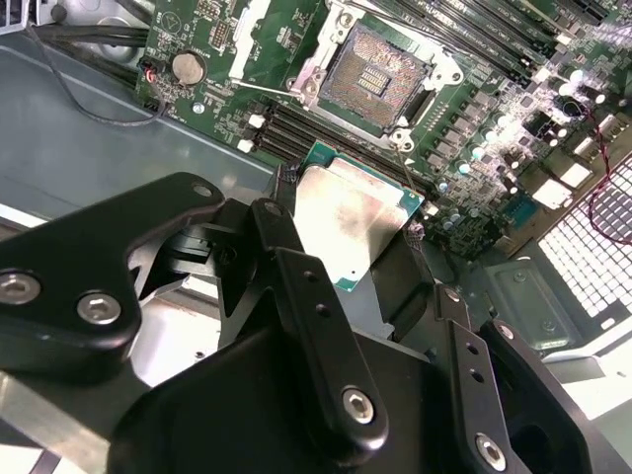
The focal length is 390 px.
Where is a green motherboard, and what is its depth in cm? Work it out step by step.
Position in the image: (472, 94)
Edges: (195, 129), (622, 129)
Size in the image = 622 − 195 = 427 px
Physical size ≈ 29.6 cm
Distance from the camera = focal length × physical size / size in the image = 390 × 29.6 / 427 = 27.0 cm
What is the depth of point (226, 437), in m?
0.058
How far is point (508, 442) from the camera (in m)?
0.073
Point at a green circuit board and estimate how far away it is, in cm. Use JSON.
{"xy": [477, 207], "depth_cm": 31.8}
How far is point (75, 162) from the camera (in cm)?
21.1
